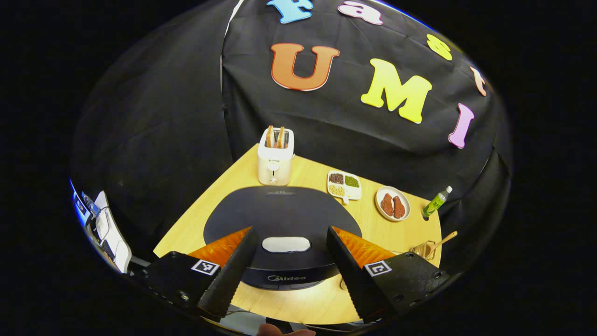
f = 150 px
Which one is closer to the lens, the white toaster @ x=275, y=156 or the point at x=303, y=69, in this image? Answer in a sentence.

Comparing the white toaster @ x=275, y=156 with the point at x=303, y=69, the nearer to the camera is the white toaster @ x=275, y=156.

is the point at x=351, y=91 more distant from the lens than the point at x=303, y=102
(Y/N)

N

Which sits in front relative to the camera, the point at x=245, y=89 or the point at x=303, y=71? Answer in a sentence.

The point at x=245, y=89 and the point at x=303, y=71 differ in depth, and the closer of them is the point at x=303, y=71.

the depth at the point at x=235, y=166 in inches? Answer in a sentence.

The picture puts the point at x=235, y=166 at a depth of 23.0 inches.

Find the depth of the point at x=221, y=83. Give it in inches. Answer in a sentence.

The camera is separated from the point at x=221, y=83 by 23.1 inches.

